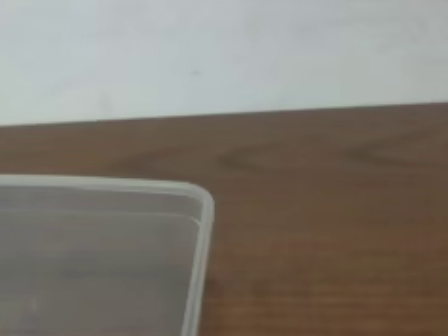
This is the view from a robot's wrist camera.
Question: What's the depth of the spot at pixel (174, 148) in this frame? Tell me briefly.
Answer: Looks like 565 millimetres.

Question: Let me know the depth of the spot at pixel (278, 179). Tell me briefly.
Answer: 509 millimetres or so.

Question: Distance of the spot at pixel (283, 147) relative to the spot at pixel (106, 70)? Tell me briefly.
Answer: Roughly 189 millimetres.

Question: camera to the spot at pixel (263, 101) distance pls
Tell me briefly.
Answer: 631 millimetres or so.

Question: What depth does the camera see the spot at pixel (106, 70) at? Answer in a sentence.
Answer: It's roughly 607 millimetres from the lens.

